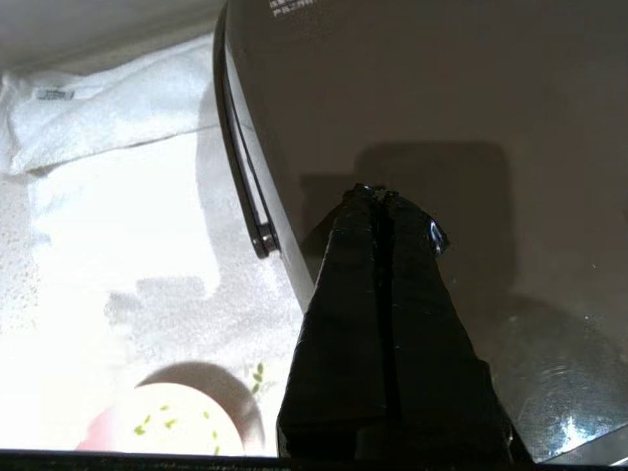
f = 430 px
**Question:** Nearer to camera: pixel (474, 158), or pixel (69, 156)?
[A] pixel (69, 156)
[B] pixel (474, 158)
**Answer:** [B]

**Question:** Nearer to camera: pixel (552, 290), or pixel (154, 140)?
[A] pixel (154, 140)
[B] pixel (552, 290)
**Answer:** [B]

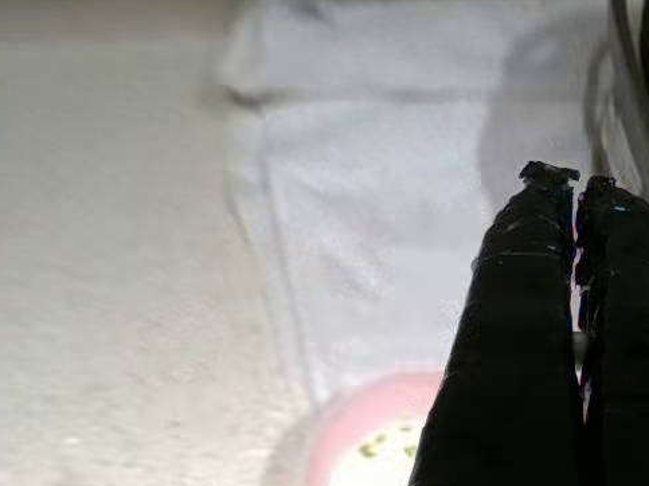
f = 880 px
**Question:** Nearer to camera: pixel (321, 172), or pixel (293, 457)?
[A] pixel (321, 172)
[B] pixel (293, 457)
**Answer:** [B]

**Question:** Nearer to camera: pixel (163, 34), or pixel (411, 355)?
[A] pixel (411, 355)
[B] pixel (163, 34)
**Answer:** [A]

